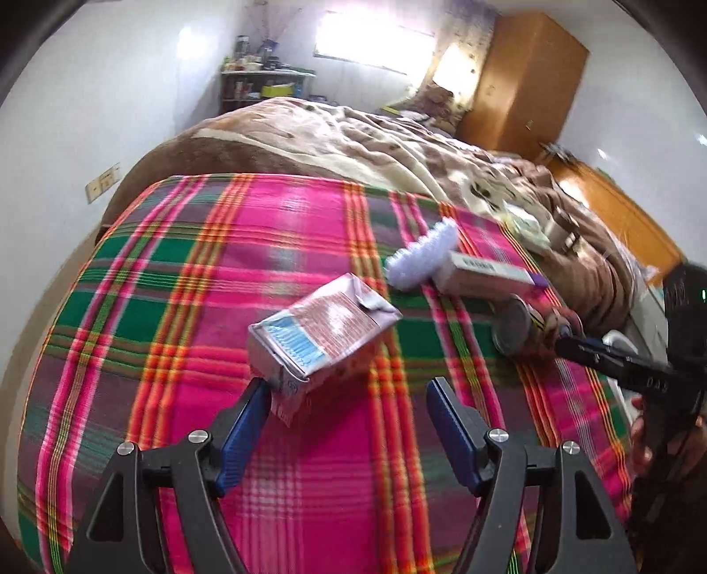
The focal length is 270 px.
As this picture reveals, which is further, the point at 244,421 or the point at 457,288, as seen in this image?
the point at 457,288

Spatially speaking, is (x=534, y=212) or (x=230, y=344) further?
(x=534, y=212)

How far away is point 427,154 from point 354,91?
6.028ft

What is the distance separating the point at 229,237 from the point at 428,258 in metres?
0.17

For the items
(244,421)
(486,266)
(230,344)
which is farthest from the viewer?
(486,266)

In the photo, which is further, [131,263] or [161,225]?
[161,225]

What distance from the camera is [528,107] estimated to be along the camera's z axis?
48.77 inches

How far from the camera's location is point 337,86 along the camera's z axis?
180.7 cm

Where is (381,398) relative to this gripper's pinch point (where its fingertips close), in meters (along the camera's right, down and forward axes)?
(0.018, 0.019, 0.028)

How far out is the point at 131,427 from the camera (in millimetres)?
104

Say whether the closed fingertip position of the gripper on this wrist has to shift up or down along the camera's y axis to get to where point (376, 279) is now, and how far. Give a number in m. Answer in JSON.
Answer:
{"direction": "up", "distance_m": 0.060}

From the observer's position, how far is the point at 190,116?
47.19 inches

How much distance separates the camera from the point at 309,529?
10.0 centimetres

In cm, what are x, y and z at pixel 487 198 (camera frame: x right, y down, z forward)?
(40.9, -33.4, 69.6)

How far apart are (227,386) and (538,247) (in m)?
0.69

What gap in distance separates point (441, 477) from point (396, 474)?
0.03 meters

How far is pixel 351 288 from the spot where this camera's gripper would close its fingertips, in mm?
47

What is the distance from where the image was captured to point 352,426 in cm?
14.3

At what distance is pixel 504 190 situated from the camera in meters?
0.70

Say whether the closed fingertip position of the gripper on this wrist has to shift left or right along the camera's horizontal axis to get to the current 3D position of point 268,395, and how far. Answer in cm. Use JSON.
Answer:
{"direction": "left", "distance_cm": 3.7}

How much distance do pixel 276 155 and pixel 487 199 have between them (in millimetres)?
600

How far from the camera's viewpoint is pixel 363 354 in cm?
13.3

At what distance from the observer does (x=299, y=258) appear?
22.2 centimetres

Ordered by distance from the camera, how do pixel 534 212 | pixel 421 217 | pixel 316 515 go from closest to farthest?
1. pixel 316 515
2. pixel 421 217
3. pixel 534 212

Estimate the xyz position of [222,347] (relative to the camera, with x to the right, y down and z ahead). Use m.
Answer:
(-0.079, 0.023, 0.154)

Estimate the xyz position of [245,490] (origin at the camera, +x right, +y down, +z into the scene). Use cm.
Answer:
(-5.3, 9.0, 10.6)

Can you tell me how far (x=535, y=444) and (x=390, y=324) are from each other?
155mm
